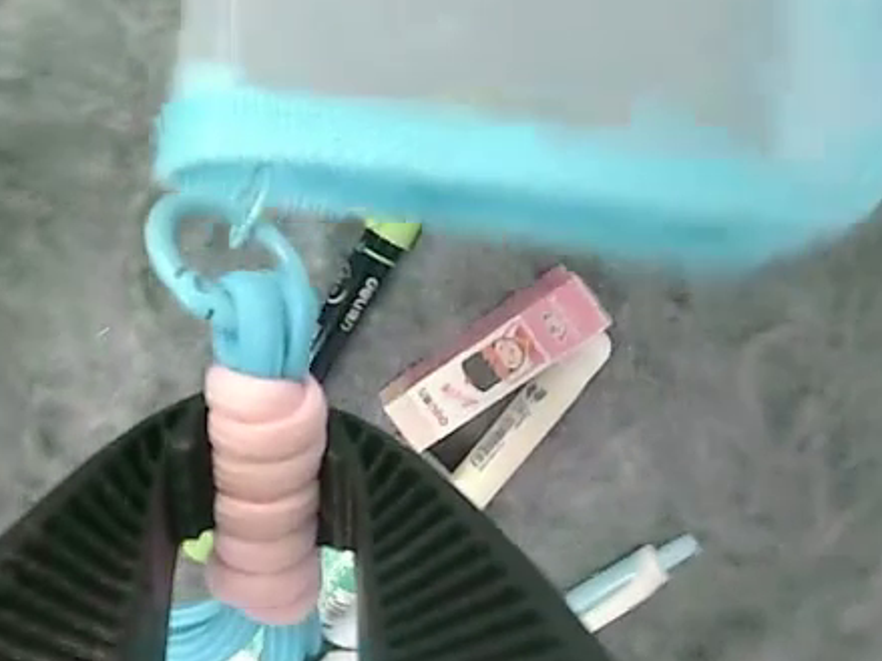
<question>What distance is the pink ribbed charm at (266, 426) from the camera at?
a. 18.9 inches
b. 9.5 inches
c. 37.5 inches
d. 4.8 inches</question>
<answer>d. 4.8 inches</answer>
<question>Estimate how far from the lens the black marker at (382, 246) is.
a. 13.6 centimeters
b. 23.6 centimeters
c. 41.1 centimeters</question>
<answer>b. 23.6 centimeters</answer>
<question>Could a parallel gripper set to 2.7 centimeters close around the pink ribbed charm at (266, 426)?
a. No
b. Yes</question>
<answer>b. Yes</answer>
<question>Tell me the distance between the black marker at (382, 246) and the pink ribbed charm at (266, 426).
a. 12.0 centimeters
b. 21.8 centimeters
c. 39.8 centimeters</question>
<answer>a. 12.0 centimeters</answer>
